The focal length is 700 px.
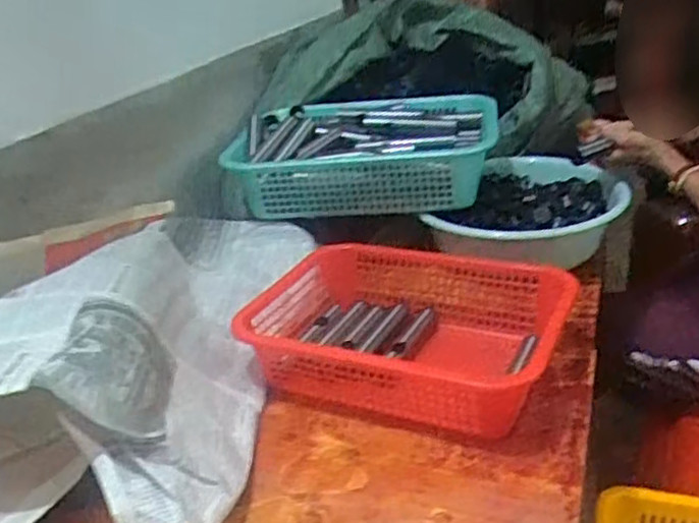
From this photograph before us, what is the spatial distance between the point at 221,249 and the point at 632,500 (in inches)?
26.39

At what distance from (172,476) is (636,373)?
69.3 cm

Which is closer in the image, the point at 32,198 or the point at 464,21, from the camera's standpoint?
the point at 32,198

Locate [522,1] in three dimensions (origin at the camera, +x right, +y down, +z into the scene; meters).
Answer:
(0.254, -0.383, 1.025)

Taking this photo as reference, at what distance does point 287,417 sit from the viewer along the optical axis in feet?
2.395

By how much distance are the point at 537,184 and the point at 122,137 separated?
550 millimetres

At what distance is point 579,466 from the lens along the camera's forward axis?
0.624 m

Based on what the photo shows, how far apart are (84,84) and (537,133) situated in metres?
0.745

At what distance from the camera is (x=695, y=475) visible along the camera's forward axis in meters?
1.014

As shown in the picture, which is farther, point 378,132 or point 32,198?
point 378,132

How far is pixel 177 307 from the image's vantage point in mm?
772

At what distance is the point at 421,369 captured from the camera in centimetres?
65.2

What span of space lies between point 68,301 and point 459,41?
2.366 ft

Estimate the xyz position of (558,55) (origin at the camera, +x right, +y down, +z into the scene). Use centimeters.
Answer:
(32.8, -32.3, 109.0)

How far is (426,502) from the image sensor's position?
0.616m

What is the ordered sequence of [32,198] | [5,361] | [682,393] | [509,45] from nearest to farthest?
[5,361], [32,198], [682,393], [509,45]

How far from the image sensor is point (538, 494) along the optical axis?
60.5 centimetres

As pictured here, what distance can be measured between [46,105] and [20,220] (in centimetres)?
58.3

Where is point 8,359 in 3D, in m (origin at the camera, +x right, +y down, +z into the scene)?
(-0.281, 0.081, 0.575)

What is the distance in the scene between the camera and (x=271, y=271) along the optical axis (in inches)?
34.89

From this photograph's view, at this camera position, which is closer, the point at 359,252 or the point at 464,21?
the point at 359,252

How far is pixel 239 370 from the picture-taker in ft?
2.557

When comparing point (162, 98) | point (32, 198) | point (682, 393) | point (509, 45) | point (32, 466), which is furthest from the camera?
point (509, 45)
